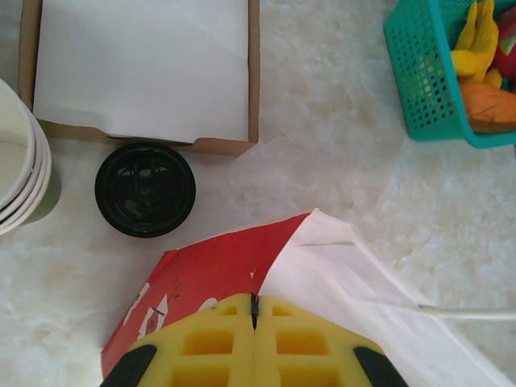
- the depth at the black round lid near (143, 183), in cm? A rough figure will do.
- 31 cm.
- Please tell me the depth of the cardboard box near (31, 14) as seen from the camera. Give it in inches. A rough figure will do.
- 11 in.
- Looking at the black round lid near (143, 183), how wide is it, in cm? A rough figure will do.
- 9 cm.
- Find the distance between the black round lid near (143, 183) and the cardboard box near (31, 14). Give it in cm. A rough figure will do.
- 17 cm.
